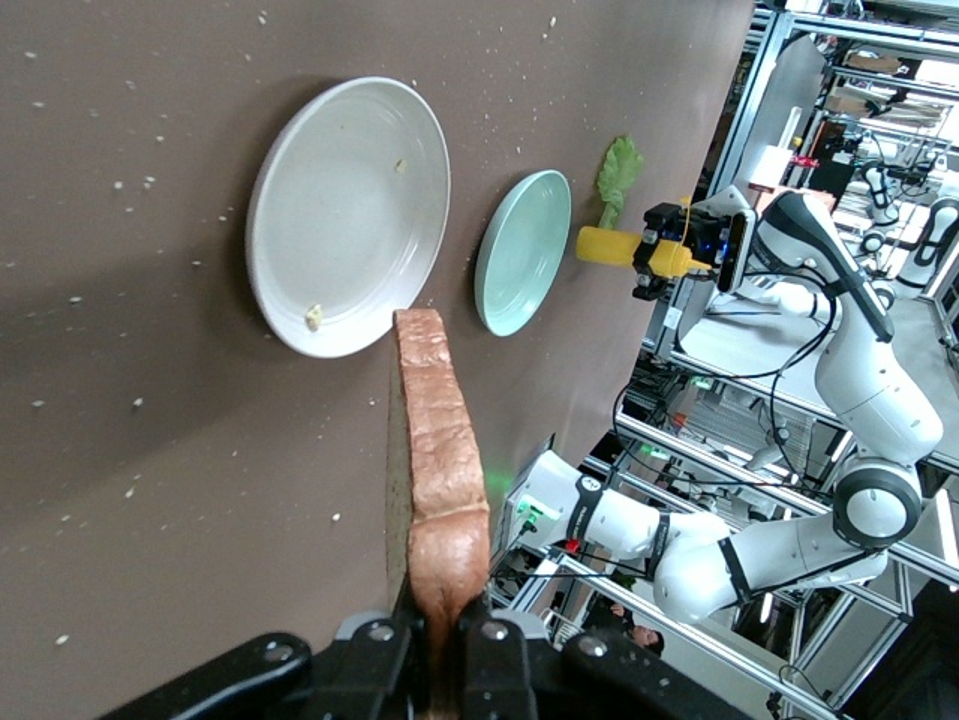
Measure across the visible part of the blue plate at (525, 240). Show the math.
Actual size ≈ 19.8 cm
Opposite edges: (493, 334), (548, 170)
Size in the image = √((548 − 493)² + (334 − 170)²) = 173 px
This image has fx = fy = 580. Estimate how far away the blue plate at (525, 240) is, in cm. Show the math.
Depth = focal length × actual size ÷ size in the image = 580 × 19.8 ÷ 173 = 66.4 cm
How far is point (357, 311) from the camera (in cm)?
47.7
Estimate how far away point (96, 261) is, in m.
0.292
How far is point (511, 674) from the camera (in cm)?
9.9
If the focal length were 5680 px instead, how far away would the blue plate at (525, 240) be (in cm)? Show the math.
Depth = focal length × actual size ÷ size in the image = 5680 × 19.8 ÷ 173 = 650.1 cm
